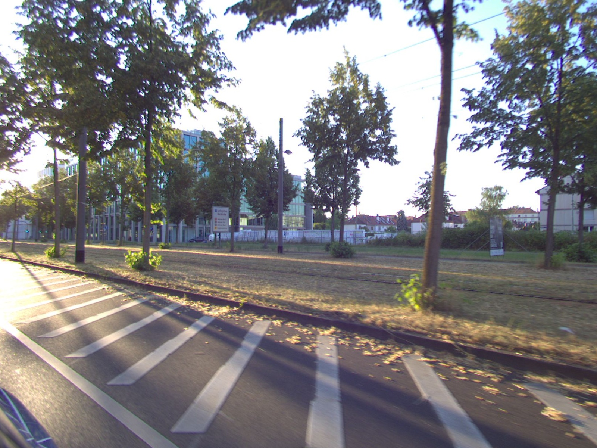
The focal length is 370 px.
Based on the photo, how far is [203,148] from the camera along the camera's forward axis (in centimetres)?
2610

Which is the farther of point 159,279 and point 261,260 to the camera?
point 261,260

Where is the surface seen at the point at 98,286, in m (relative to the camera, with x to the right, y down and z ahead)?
(-5.66, 1.71, 10.72)

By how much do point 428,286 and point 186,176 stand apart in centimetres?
2662

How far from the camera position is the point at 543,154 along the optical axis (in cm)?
1427

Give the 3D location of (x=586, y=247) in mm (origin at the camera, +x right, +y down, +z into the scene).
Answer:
(17794, 1424, 22483)

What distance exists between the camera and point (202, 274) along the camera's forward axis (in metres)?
12.1

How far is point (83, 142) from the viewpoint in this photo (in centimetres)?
1588

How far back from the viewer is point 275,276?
39.1 feet

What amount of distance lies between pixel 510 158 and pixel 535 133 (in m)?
1.43

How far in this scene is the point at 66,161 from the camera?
20491 millimetres

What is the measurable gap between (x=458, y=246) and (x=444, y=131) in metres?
35.2

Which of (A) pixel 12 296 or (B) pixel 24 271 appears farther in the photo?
(B) pixel 24 271

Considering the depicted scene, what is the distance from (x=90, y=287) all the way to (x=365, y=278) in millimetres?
7765

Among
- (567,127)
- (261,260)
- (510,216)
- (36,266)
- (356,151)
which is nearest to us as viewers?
(567,127)

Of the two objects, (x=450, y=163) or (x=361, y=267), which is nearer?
(x=450, y=163)

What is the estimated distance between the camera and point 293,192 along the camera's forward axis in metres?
44.4

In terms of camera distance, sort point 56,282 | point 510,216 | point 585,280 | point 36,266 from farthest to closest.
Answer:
point 510,216
point 36,266
point 56,282
point 585,280

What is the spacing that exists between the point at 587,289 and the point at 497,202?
238 feet

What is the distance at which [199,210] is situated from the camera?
50.6m

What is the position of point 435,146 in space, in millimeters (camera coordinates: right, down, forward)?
(2218, -1217, 5968)

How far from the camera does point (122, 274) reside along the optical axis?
1202cm

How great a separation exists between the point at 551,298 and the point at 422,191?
2338 cm
